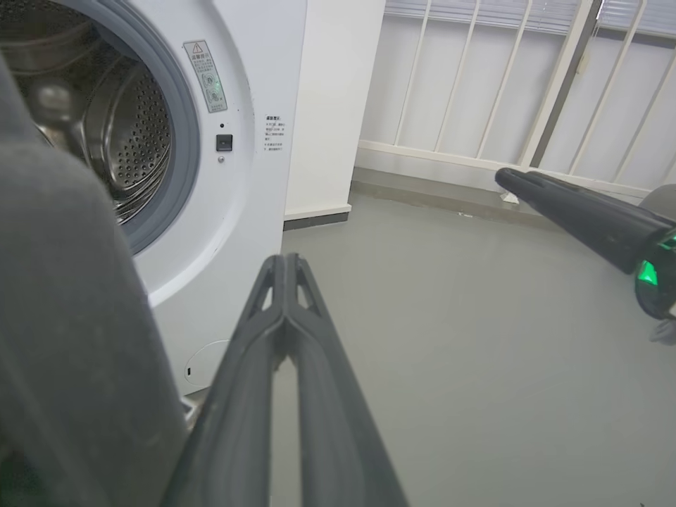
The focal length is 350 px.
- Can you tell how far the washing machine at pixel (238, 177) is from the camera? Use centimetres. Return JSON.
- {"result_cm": 47.2}
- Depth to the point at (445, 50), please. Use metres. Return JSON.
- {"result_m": 1.680}
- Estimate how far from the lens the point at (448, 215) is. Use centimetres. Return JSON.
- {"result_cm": 170.4}
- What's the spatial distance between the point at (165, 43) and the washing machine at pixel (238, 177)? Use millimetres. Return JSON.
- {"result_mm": 182}
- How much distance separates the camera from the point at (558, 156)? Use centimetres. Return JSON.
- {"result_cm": 177.4}
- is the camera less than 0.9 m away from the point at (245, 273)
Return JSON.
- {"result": true}
